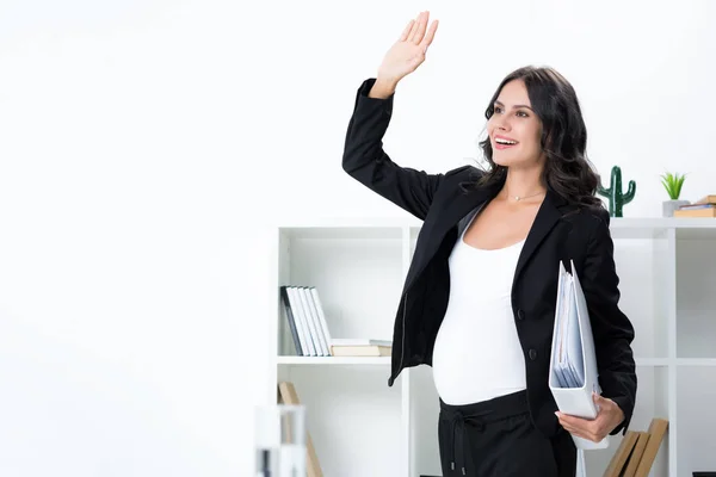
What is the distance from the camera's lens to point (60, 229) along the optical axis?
144 inches

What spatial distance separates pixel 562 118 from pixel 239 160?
1638mm

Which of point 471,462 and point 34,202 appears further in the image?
point 34,202

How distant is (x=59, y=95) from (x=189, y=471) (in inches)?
57.8

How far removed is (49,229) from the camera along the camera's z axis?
3658 millimetres

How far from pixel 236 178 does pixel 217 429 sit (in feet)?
2.97

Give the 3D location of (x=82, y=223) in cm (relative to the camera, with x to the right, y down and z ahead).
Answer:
(-101, -6, 364)

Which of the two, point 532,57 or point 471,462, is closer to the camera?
point 471,462

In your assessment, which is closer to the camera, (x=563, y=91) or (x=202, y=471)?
(x=563, y=91)

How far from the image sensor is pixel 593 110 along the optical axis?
344cm

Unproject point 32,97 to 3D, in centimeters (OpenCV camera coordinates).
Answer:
(-121, -53, 369)

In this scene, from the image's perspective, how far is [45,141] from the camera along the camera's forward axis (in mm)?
3672

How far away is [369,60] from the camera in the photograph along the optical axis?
3539mm

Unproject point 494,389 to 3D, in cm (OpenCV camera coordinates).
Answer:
(28, 31, 204)

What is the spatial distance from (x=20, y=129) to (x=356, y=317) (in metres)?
1.44

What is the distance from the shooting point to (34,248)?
12.0 ft

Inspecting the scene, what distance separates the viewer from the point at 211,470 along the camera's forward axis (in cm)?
354

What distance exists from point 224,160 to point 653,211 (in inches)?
59.9

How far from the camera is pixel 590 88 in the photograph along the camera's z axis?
345 cm

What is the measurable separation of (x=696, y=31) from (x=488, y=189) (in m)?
1.58

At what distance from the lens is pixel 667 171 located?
11.2ft
